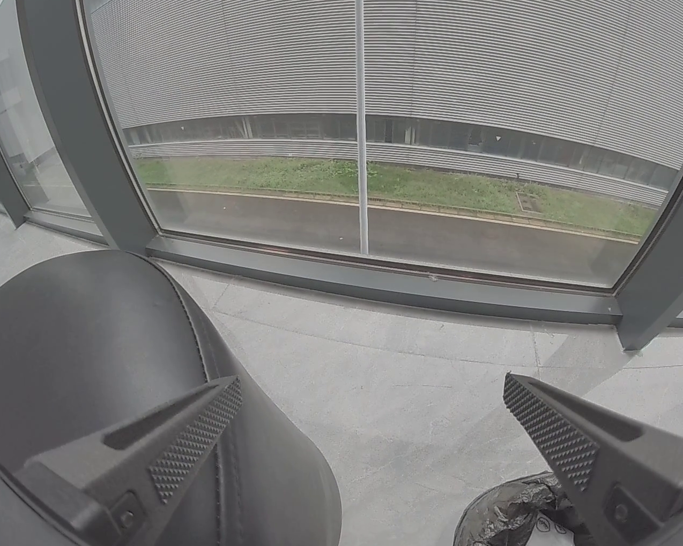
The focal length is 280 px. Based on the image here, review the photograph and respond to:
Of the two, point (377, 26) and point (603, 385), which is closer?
point (377, 26)

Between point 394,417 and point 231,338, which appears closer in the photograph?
point 394,417

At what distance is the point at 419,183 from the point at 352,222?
180 millimetres

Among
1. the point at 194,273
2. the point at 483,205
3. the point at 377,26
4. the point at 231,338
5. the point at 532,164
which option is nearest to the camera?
the point at 377,26

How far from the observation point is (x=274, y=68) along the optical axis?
1.357 ft

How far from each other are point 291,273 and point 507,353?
0.531m

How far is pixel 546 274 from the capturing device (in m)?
0.571

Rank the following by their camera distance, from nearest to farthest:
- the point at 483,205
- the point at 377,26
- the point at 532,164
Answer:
the point at 377,26, the point at 532,164, the point at 483,205

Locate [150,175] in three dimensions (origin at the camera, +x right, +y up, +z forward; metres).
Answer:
(-0.543, 0.259, 0.676)

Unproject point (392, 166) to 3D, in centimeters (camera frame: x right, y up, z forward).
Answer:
(9.6, 20.2, 49.7)

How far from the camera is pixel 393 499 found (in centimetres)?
38.9

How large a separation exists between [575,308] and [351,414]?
0.559m

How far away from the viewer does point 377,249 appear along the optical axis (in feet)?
2.155

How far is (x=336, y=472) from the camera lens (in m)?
0.428

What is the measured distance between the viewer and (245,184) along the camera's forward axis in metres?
0.618

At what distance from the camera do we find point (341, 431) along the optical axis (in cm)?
47.7

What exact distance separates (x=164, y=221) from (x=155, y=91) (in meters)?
0.419

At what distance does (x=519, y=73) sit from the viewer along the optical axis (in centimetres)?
31.3

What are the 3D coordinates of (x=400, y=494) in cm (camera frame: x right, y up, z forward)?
(8.7, -37.0, 39.3)

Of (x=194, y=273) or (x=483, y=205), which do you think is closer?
(x=483, y=205)

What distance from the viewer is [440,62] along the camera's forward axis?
343mm

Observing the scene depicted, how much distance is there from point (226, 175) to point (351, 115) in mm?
339

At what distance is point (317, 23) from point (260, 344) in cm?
63.0
